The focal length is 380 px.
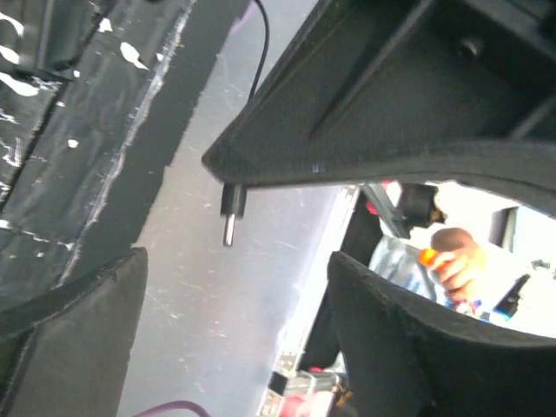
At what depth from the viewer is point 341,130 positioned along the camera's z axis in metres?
0.112

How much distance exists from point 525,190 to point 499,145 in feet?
0.103

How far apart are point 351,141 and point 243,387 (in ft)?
1.800

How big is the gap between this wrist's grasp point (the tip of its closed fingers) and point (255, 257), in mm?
377

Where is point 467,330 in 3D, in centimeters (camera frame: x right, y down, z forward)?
(3.6, 2.3, 7.4)

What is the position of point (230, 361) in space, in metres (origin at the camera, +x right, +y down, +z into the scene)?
(-0.067, 0.216, 0.522)

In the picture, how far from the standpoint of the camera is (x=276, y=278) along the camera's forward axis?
0.581 m

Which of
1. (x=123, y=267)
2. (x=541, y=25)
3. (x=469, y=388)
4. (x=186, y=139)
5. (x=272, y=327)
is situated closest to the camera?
(x=469, y=388)

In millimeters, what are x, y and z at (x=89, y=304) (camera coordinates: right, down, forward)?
(-47, 24, 89)

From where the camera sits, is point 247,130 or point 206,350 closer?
point 247,130

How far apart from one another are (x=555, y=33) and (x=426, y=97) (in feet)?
0.093

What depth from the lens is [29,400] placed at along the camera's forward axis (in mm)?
63

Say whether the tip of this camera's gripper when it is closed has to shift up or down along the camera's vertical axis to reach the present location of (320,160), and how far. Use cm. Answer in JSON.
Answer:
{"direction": "up", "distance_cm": 3.3}

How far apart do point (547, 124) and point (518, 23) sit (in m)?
0.025

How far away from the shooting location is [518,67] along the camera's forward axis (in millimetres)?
96

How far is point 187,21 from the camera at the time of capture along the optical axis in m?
0.345

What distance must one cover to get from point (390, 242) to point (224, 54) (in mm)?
850

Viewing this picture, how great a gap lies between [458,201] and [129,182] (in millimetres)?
797

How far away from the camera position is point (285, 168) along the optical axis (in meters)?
0.115

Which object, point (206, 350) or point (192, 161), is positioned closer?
point (192, 161)

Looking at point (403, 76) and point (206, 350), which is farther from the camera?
point (206, 350)

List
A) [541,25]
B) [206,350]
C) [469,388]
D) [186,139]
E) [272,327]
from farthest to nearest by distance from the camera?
1. [272,327]
2. [206,350]
3. [186,139]
4. [541,25]
5. [469,388]

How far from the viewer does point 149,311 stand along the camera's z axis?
0.375 meters

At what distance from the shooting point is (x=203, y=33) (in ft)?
1.194

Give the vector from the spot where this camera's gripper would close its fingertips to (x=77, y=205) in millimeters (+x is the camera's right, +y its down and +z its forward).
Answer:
(-146, -22, 142)

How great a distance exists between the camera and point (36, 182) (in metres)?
0.261

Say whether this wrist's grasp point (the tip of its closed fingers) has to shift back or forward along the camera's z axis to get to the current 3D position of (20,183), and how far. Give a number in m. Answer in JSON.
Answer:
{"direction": "forward", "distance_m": 0.103}
